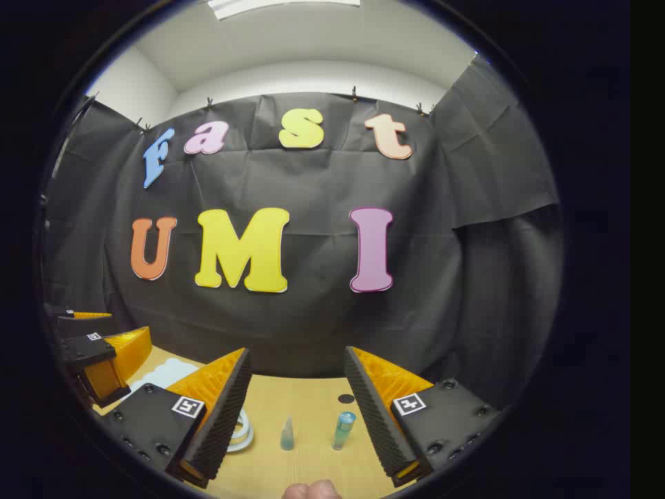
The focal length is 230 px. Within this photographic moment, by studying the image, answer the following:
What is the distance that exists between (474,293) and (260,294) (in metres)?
0.82

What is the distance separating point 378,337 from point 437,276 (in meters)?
0.33

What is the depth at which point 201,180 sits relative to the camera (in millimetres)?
741

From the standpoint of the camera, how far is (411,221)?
78.1 centimetres

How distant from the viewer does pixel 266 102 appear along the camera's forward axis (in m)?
0.77

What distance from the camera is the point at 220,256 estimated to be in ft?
2.39

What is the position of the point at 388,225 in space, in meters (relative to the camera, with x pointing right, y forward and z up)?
(0.194, 0.768, 0.096)

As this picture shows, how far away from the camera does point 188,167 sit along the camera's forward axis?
745 mm

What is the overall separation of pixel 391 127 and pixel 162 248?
1.08 meters

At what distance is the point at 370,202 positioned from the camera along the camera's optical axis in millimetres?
771

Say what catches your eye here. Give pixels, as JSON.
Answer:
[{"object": "small cone-shaped tube", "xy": [287, 434]}, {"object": "blue-capped bottle", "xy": [343, 429]}]

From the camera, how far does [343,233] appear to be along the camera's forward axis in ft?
2.48

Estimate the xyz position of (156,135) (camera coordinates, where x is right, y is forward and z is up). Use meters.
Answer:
(-0.821, 0.743, 0.691)

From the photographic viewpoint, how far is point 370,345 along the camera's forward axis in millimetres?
745

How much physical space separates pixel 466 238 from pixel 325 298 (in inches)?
24.98
